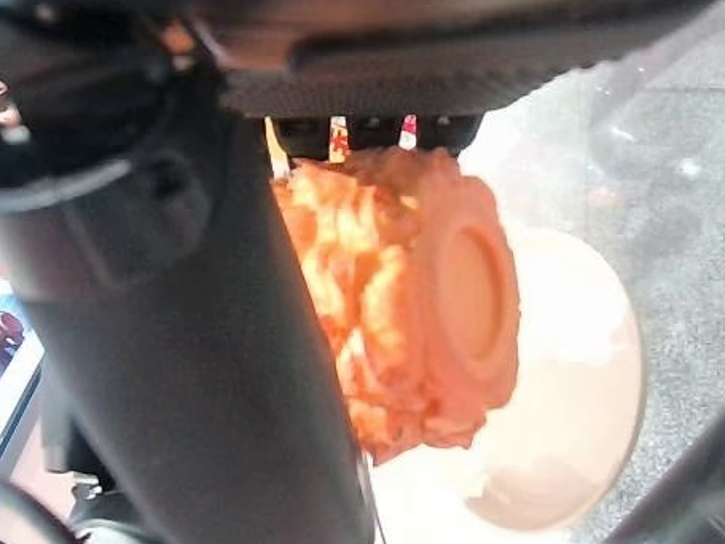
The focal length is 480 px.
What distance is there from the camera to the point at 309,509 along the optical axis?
7.8 centimetres

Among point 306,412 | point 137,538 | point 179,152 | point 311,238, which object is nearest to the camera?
point 179,152

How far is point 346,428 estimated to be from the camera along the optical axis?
8.6cm

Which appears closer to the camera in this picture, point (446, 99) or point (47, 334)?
point (47, 334)

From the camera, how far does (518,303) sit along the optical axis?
0.460ft

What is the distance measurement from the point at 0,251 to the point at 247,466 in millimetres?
41

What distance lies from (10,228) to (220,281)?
21 millimetres

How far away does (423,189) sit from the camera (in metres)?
0.125

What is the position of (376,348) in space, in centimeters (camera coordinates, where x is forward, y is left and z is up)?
(11.1, -0.3, -1.7)

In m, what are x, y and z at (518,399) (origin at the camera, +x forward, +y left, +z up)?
(0.317, -0.097, -0.079)

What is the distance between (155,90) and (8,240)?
2.1 centimetres

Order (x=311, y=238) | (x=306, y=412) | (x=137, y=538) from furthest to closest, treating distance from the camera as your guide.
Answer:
(x=137, y=538), (x=311, y=238), (x=306, y=412)

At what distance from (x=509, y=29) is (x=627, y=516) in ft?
0.826

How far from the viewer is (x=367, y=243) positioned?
0.389ft

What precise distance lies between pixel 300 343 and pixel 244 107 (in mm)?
33

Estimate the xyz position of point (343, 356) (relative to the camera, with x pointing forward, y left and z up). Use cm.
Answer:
(11.0, 0.5, -1.9)

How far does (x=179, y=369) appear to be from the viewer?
0.056m

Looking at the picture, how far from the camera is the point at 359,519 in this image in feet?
0.297

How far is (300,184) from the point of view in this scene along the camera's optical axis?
0.432 feet

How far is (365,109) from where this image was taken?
0.077m

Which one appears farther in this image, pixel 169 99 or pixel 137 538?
pixel 137 538

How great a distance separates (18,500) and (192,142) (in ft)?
0.629

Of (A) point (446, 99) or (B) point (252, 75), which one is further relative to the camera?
(A) point (446, 99)
